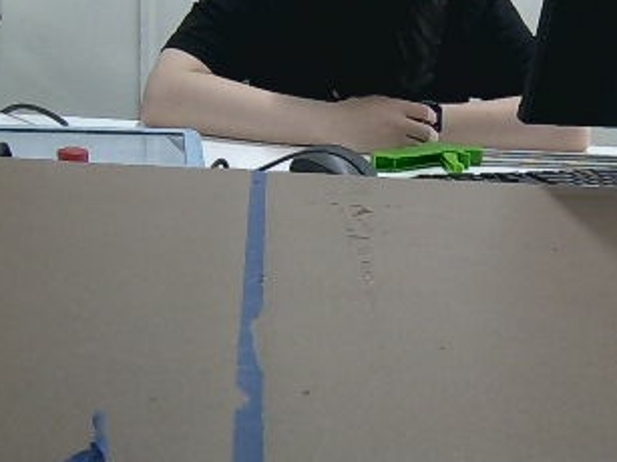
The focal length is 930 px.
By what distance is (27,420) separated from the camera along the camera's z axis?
12.59 inches

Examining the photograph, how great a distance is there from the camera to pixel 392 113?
120.6cm

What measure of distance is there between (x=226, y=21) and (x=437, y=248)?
886 millimetres

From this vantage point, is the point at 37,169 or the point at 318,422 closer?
the point at 318,422

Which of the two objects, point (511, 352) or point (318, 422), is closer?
point (318, 422)

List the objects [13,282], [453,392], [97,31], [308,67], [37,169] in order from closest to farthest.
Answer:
[453,392] → [13,282] → [37,169] → [308,67] → [97,31]

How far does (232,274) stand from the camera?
46.7 cm

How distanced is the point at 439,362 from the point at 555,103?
414 mm

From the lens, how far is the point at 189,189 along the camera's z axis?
0.62 m

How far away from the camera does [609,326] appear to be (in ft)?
1.39

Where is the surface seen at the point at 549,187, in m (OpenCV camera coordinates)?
(0.177, -0.032, 0.673)

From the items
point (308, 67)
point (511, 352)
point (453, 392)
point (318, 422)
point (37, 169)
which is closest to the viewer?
point (318, 422)

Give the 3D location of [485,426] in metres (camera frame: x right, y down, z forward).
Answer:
(0.063, 0.071, 0.327)

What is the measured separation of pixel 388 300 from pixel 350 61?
822mm

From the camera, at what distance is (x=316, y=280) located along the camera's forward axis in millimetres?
463

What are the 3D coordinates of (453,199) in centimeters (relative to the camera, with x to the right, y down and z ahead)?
(9.8, -2.1, 62.7)

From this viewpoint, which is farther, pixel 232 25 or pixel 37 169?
pixel 232 25

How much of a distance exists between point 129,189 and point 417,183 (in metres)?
0.20

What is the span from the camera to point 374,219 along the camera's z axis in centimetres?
57.0

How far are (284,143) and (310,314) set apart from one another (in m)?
0.82

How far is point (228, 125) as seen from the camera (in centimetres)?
123.3

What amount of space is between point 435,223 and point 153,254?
0.18 meters

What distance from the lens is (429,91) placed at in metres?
1.30
